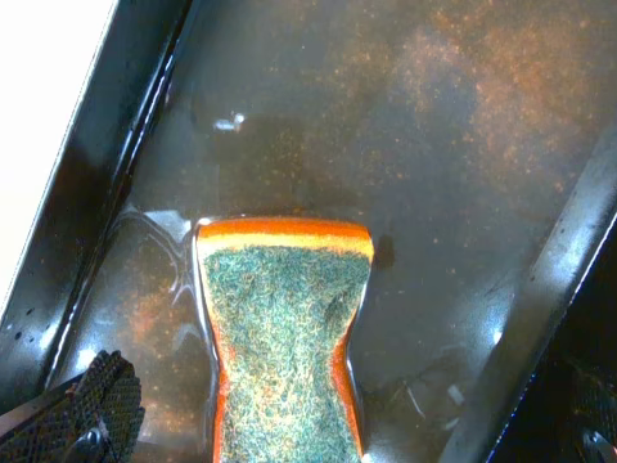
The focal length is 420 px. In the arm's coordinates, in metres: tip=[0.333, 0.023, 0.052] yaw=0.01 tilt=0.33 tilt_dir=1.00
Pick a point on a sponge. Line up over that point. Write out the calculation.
Sponge: pixel (280, 320)
Spot straight below the gripper: (319, 320)
Offset right in the picture ≈ -0.012 m
Offset up in the picture ≈ 0.000 m
Picture right, in the arm's axes = (cos(yaw), sin(yaw)) = (cos(0.01), sin(0.01)) = (1.000, 0.010)
Picture up, in the arm's axes = (-sin(yaw), cos(yaw)) = (-0.010, 1.000)
Move = offset right × picture right + offset up × picture up = -0.012 × (1.000, 0.010) + 0.000 × (-0.010, 1.000) = (-0.012, 0.000) m
Target = tip + move = (0.333, 0.023) + (-0.012, 0.000) = (0.321, 0.023) m
Distance to move = √((-0.012)² + 0.000²) = 0.012 m
Already lined up (within 0.02 m)? 0.012 < 0.02, so yes
